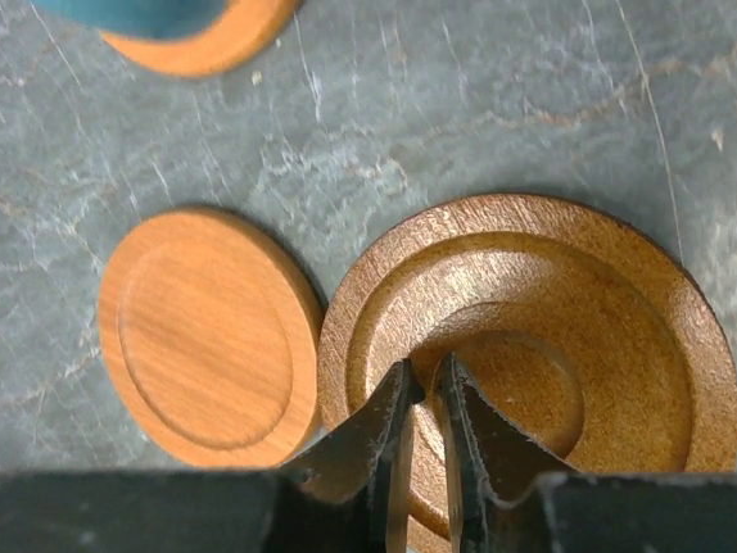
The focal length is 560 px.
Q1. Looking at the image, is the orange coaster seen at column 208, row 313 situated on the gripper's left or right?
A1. Left

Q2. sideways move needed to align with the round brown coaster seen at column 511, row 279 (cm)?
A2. Right 2.1 cm

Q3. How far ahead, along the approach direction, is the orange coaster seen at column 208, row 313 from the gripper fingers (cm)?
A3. Approximately 2.8 cm

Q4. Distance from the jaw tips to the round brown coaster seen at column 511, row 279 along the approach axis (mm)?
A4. Approximately 12 mm

